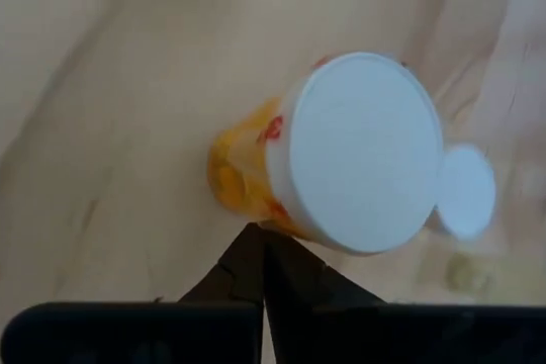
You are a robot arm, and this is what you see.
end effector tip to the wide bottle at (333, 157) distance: 5.0 cm.
